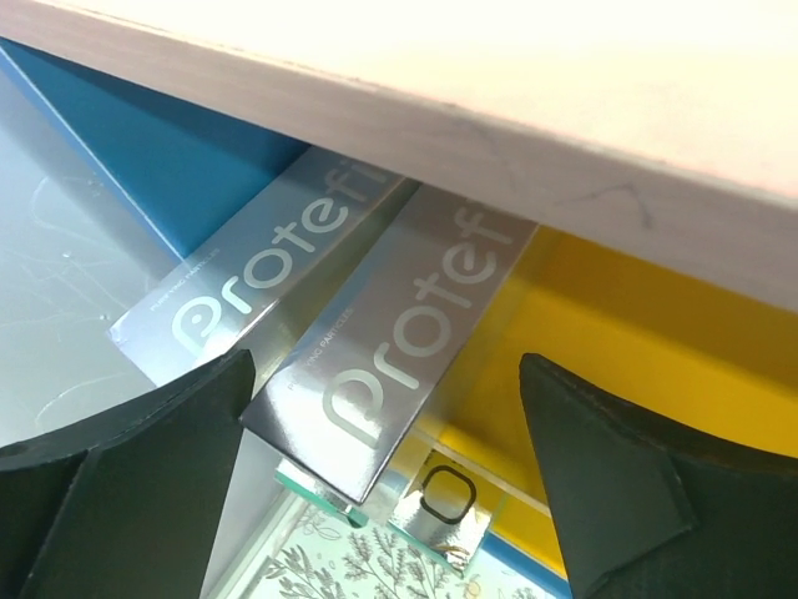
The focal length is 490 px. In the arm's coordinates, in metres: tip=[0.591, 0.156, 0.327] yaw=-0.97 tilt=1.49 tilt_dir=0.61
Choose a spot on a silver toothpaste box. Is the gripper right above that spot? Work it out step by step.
Silver toothpaste box: pixel (256, 283)
Spot straight below the gripper: (384, 363)
Gap right in the picture ≈ -0.040 m
Gap up in the picture ≈ 0.024 m
Picture right, in the arm's axes = (cos(yaw), sin(yaw)) = (cos(-0.97), sin(-0.97)) = (0.565, -0.825)
Picture up, in the arm's axes = (-sin(yaw), cos(yaw)) = (0.825, 0.565)
Move = gap right · picture right + gap up · picture up = -0.040 · (0.565, -0.825) + 0.024 · (0.825, 0.565) = (-0.003, 0.047) m
Goal = tip + move = (0.591, 0.156) + (-0.003, 0.047) = (0.588, 0.203) m
Distance to move = √((-0.003)² + 0.047²) = 0.047 m
Lined up (within 0.02 m)? 0.047 ≥ 0.02, so no
